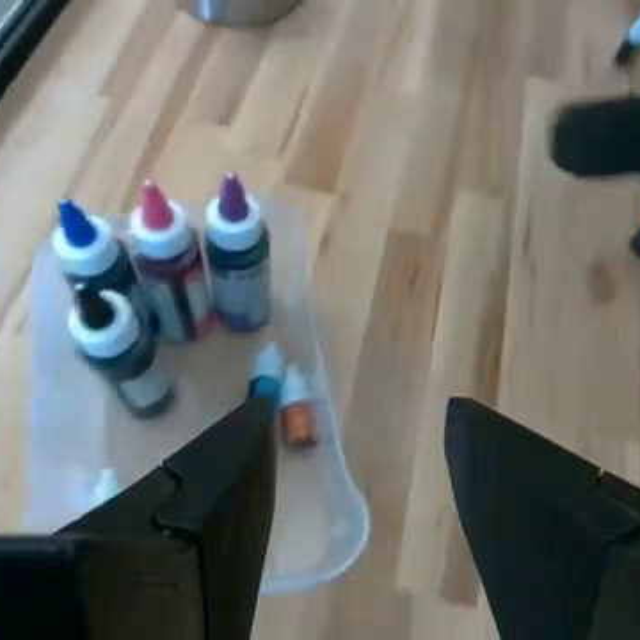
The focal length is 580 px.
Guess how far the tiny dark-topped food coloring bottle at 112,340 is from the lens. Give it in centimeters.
26.0

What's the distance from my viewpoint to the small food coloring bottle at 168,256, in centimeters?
29.1

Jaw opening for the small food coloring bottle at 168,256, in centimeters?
3.3

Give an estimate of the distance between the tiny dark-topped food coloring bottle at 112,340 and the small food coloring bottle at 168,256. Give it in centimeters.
5.4

